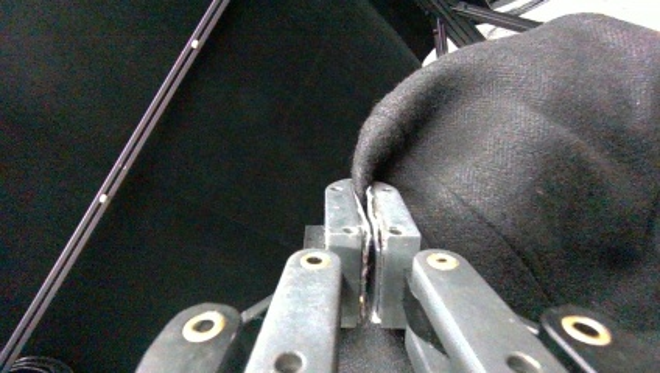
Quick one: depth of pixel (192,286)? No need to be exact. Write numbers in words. one hundred twenty centimetres
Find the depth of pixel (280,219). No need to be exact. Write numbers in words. one hundred thirty centimetres
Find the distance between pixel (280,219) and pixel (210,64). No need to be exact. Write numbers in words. sixty centimetres
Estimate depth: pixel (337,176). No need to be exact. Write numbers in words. one hundred thirty-eight centimetres
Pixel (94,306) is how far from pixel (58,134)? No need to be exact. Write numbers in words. fifty-five centimetres
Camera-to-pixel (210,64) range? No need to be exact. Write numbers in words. one hundred nine centimetres
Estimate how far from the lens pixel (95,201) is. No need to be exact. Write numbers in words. one hundred centimetres
